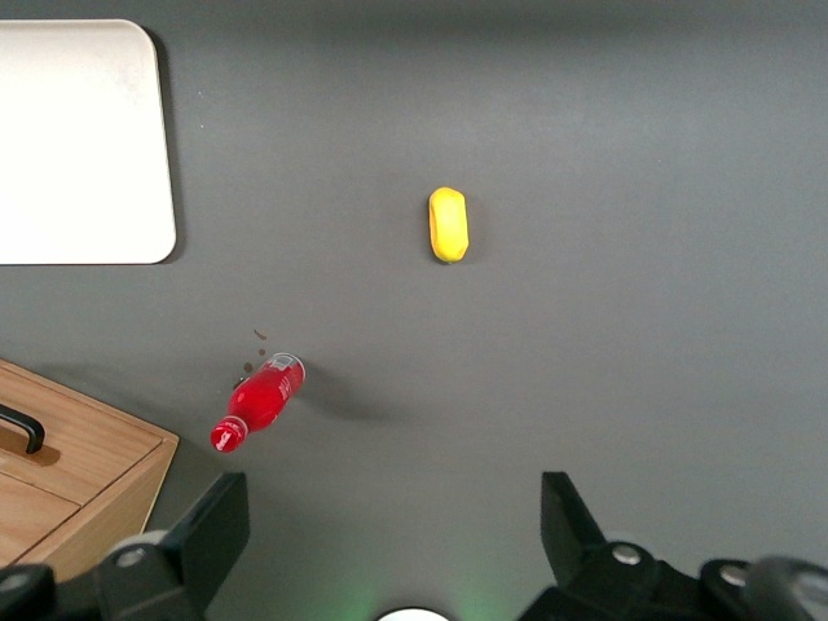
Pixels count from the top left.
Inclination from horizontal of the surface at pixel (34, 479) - 89 deg
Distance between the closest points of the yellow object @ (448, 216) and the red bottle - 211 millimetres
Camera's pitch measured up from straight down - 12 deg
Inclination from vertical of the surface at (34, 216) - 89 deg
